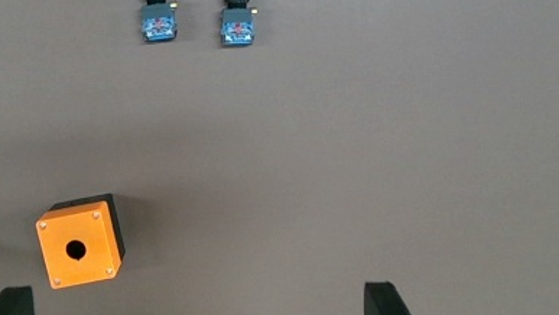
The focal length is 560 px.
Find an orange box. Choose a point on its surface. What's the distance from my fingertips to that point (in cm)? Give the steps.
Where the fingertips would meet: at (200, 294), depth ≈ 16.4 cm
Orange box: at (78, 233), depth ≈ 60.1 cm
Ahead = object depth - fingertip depth = 60.1 - 16.4 = 43.7 cm
Right of the fingertips ≈ -16.0 cm
Down from the fingertips ≈ 9.4 cm
Distance = √(ahead² + right² + down²) = √(43.7² + (-16.0)² + 9.4²) = 47.5 cm
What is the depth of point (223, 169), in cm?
65.7
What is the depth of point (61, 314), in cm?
67.5
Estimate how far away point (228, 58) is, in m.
0.64
